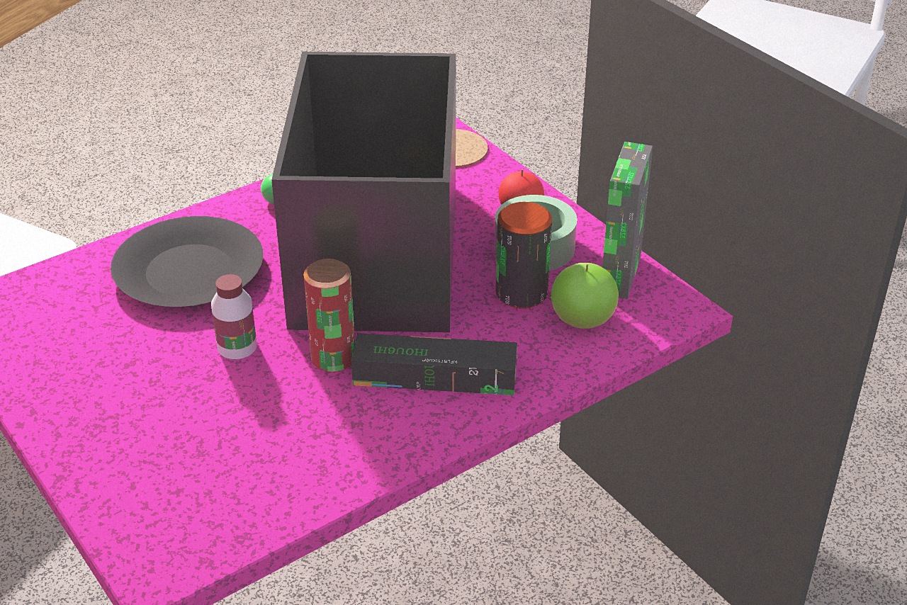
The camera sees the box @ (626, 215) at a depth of 159 cm.
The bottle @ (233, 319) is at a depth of 154 cm.
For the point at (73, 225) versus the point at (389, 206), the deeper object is the point at (73, 225).
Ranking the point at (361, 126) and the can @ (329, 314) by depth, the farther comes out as the point at (361, 126).
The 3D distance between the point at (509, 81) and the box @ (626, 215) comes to 240 cm.
